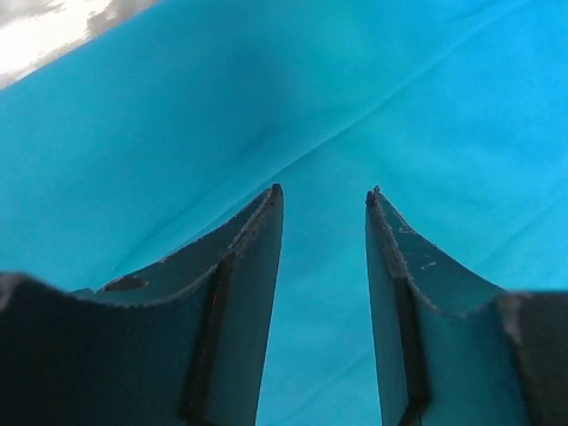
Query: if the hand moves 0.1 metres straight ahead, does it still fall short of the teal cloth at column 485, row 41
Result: yes
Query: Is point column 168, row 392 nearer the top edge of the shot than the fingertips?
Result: no
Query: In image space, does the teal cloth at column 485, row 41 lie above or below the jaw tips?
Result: above
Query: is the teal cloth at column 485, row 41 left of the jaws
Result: no
